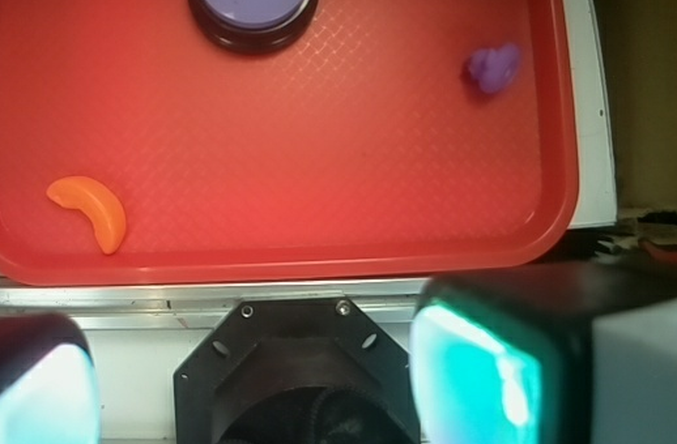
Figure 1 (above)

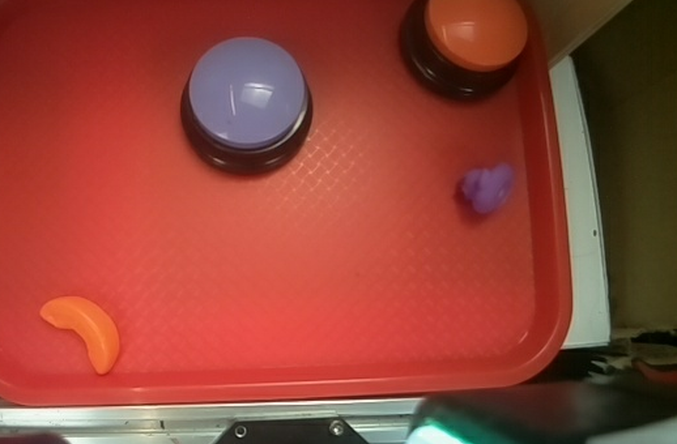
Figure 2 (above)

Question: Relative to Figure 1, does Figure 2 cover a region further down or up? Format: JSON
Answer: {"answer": "up"}

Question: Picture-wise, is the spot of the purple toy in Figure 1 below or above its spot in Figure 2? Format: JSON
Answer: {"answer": "above"}

